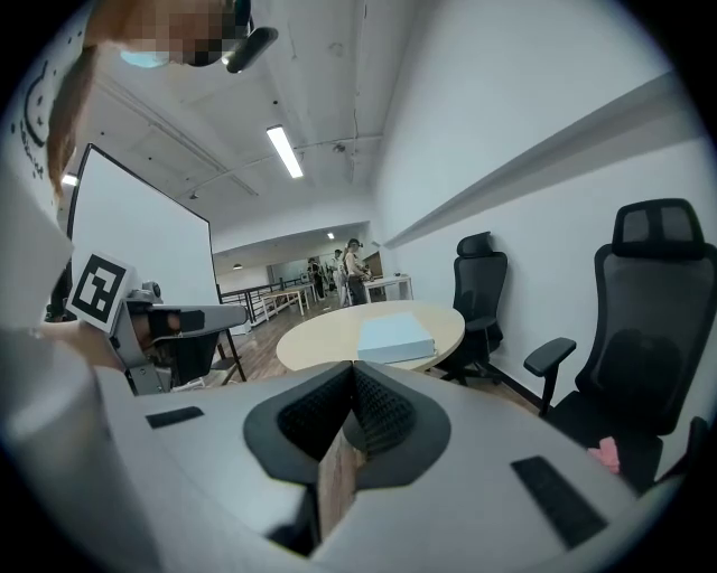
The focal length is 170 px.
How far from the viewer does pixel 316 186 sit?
138.14 inches

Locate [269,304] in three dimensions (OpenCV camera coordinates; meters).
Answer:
(-2.680, 0.672, 4.745)

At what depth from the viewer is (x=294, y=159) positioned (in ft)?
6.544

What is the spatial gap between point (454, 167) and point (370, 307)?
120.9 cm

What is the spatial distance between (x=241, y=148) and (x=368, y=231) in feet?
10.221

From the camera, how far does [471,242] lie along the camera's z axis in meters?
1.067

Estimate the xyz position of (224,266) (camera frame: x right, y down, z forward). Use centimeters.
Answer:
(-411.0, -49.0, 440.4)

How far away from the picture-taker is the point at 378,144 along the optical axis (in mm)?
2274

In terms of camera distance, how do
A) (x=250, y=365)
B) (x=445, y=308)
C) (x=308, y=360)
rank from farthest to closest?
(x=250, y=365)
(x=445, y=308)
(x=308, y=360)

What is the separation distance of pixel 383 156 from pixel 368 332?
2720mm

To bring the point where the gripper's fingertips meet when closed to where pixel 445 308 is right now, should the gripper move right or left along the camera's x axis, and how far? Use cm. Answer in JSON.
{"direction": "right", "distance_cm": 50.1}

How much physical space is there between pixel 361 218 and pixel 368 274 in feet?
4.961

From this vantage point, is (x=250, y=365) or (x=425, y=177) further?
(x=250, y=365)

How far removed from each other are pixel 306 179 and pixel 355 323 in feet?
11.489

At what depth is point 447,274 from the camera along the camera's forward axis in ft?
5.323

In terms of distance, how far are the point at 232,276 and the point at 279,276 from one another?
149.9 centimetres

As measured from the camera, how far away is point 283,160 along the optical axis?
1966 mm

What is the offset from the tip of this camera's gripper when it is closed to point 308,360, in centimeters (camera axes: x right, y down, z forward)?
(-17.7, 23.8, 47.5)

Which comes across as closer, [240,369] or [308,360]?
[308,360]

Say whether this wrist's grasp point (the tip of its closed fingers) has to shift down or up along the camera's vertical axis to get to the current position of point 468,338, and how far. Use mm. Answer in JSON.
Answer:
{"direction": "down", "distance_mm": 305}

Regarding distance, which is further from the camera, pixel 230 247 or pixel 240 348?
pixel 230 247

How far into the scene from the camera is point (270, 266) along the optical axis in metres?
4.729

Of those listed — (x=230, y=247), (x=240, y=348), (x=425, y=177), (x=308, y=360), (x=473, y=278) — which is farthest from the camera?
(x=230, y=247)

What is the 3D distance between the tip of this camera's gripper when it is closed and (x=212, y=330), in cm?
14.6

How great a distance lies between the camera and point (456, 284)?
1.279m

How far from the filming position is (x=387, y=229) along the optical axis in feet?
10.081

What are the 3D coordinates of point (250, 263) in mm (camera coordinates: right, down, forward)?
(-3204, -574, 4518)
